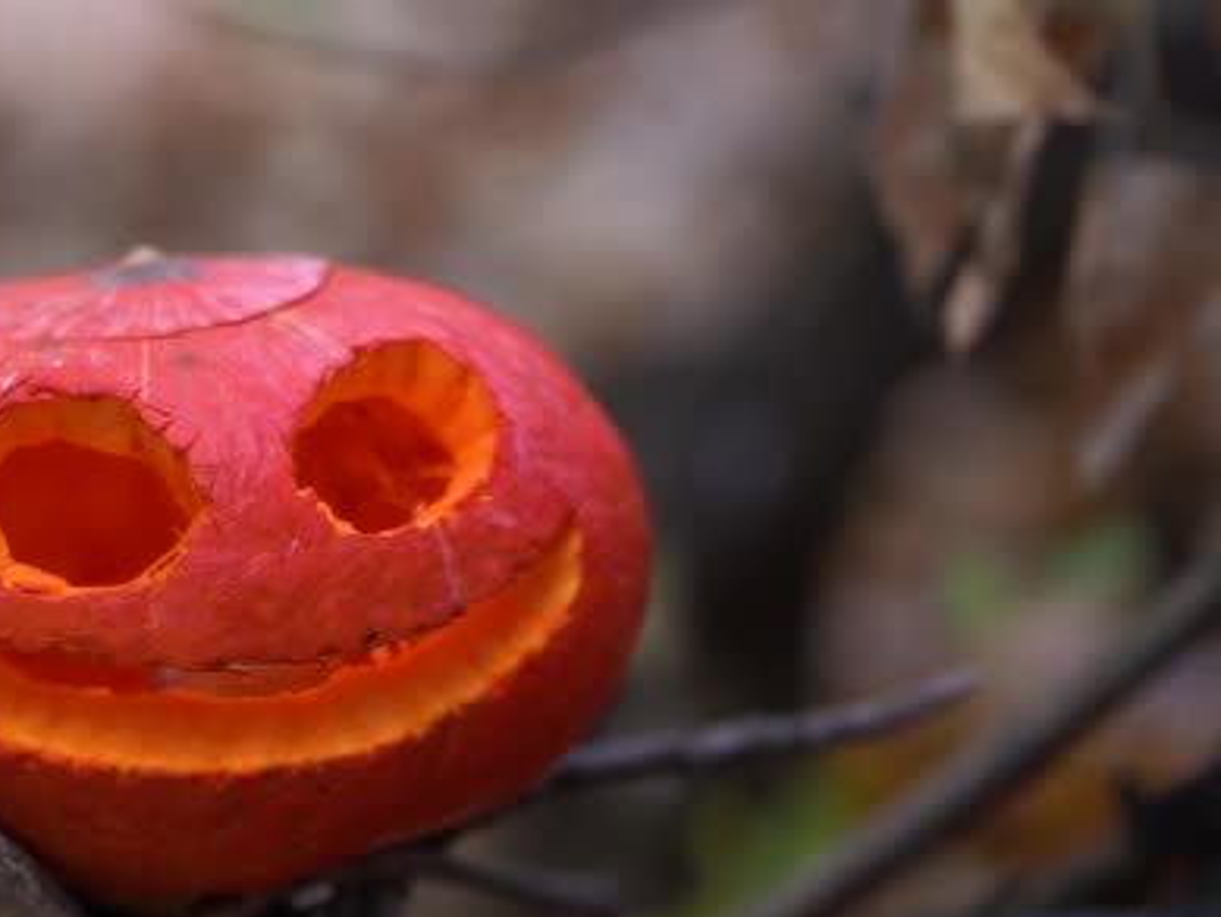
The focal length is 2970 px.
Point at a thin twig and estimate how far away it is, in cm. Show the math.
Location: (748, 739)
Edges: (528, 796), (974, 689)
Size in the image = √((974 − 528)² + (796 − 689)²) = 459 px
Physical size ≈ 10.9 cm
Distance = focal length × physical size ÷ size in the image = 2970 × 10.9 ÷ 459 = 70.5 cm
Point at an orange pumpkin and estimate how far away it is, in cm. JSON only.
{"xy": [193, 557], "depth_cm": 54.6}
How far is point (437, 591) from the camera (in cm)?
55.5
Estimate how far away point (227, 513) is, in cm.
54.8
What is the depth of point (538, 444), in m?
0.580
